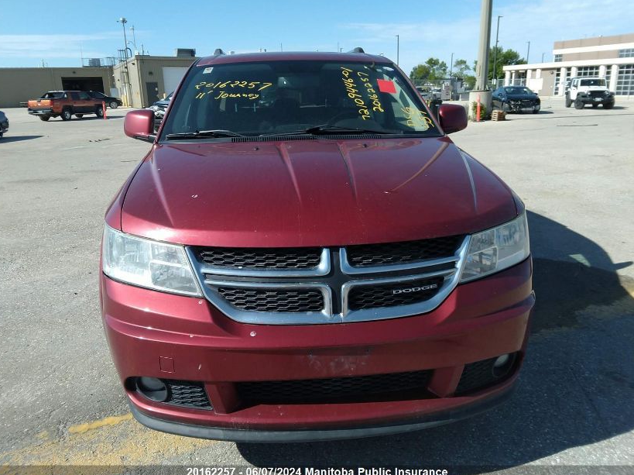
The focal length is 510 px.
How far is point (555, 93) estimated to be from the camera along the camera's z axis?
6153 cm

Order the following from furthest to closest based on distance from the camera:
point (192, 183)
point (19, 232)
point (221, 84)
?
point (19, 232) > point (221, 84) > point (192, 183)

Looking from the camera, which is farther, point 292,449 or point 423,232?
point 292,449

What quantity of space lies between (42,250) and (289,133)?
345 cm

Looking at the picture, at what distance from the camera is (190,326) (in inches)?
71.9

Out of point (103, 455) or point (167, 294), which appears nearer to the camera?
point (167, 294)

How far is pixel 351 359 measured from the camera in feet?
5.98

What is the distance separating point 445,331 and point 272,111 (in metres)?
1.93

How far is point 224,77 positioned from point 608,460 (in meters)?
3.11

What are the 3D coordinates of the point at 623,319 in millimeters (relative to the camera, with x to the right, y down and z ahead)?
(2065, 553, 3464)

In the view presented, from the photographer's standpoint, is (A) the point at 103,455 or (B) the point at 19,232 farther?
(B) the point at 19,232

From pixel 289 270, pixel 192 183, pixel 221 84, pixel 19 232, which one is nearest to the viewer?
pixel 289 270

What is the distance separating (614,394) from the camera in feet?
8.65

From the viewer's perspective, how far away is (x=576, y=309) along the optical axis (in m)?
3.63

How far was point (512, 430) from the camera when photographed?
240 centimetres

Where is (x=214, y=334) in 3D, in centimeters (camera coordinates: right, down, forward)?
(-36, 34, 181)

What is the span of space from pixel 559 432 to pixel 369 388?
106 cm

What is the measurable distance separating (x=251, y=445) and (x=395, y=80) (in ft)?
8.62

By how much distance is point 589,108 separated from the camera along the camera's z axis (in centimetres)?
2986

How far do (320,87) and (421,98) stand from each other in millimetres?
703

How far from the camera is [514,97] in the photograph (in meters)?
25.8

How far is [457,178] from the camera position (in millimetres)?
2306

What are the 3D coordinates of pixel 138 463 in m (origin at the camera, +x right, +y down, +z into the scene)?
(-0.78, 0.98, 2.24)
